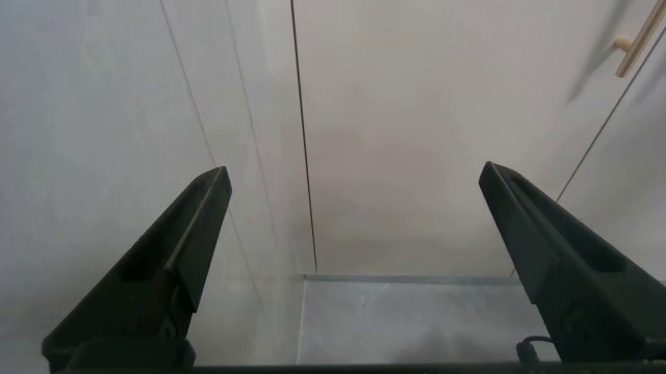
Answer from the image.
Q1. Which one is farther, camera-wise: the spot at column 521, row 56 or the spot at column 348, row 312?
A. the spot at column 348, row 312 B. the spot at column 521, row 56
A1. A

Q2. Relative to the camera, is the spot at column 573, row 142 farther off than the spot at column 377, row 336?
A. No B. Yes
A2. A

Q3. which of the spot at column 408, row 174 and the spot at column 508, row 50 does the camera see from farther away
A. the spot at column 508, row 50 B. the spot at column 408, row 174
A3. B

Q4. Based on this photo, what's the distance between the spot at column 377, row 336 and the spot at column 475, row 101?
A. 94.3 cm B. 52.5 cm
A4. B

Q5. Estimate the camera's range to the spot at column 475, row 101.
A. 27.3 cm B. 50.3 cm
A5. B

